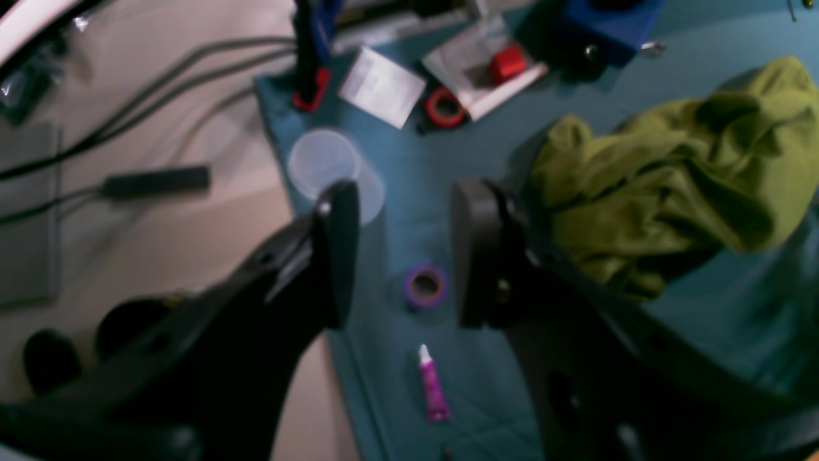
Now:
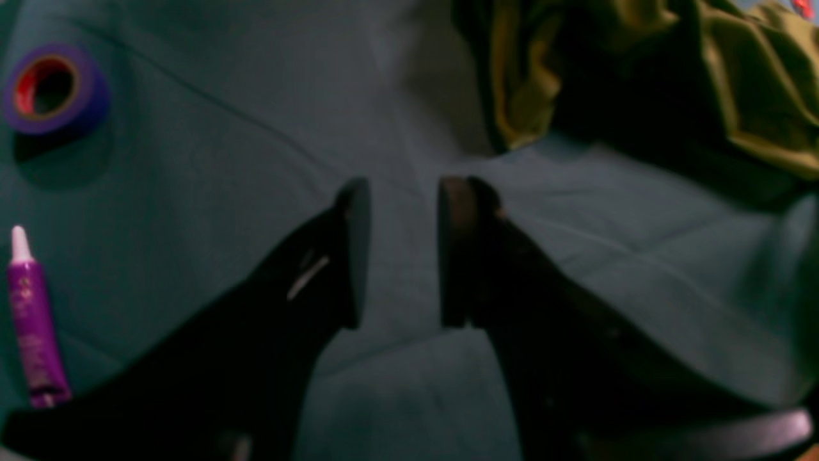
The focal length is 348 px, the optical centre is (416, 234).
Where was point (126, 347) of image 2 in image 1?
[465, 396]
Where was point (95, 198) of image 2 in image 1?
[447, 330]
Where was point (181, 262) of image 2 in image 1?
[483, 359]
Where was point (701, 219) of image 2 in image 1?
[774, 336]
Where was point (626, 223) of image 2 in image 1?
[717, 340]
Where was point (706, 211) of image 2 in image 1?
[778, 330]
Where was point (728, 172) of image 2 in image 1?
[801, 302]
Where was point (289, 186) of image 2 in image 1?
hidden
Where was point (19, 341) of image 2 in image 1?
[432, 393]
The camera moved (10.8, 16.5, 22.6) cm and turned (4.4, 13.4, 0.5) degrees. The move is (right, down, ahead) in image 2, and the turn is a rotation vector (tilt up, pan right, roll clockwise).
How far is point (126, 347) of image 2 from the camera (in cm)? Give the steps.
Same point in image 1: (465, 396)
Lens distortion: small
With the camera's turn undone = (465, 396) rotated by (-4.4, -13.4, -0.5) degrees = (385, 429)
Parallax in x = 385 - 126 = 259 px
Pixels from centre = 385 - 416 = -31 px
Depth = (focal length * move right - pixels from centre * move ahead) / parallax = (348 * 10.8 - (-31) * 22.6) / 259 = (3758.4 - (-700.6)) / 259 = 4459 / 259 = 17.2 cm
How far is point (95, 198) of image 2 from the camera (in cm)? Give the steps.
Same point in image 1: (447, 330)
Lens distortion: small
With the camera's turn undone = (447, 330) rotated by (-4.4, -13.4, -0.5) degrees = (366, 360)
Parallax in x = 366 - 95 = 271 px
Pixels from centre = 366 - 416 = -50 px
Depth = (focal length * move right - pixels from centre * move ahead) / parallax = (348 * 10.8 - (-50) * 22.6) / 271 = (3758.4 - (-1130)) / 271 = 4888.4 / 271 = 18.0 cm
